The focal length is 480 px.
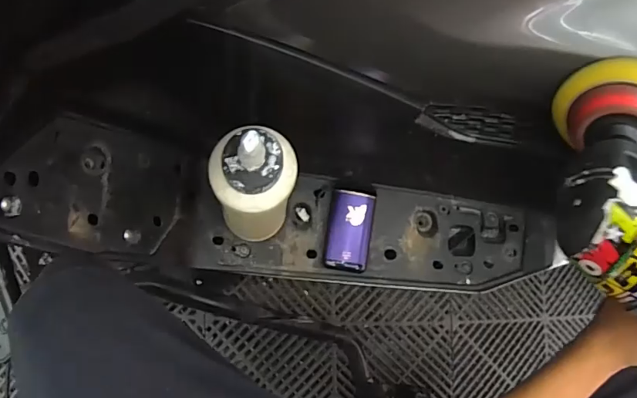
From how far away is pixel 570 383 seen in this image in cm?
27.3

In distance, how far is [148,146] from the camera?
38.9 centimetres

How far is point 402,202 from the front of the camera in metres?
0.48

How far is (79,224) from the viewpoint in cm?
31.9

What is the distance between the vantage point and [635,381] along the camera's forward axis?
394mm

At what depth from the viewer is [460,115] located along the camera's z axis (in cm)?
35.4

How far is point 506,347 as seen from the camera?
753mm

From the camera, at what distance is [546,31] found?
25.1cm

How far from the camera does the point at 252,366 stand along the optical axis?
2.211ft
